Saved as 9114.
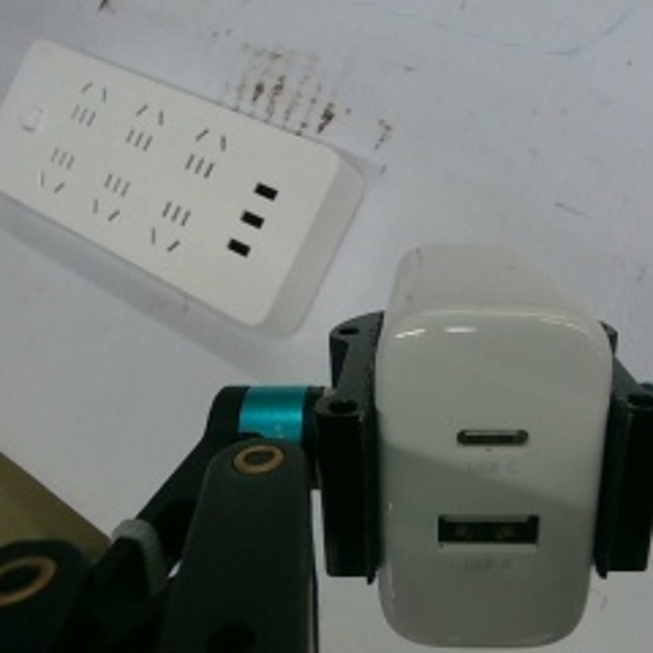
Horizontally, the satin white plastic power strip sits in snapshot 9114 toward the left.
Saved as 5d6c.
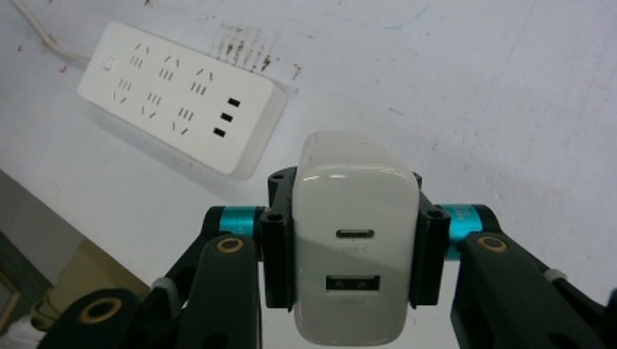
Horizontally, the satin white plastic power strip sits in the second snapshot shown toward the left.
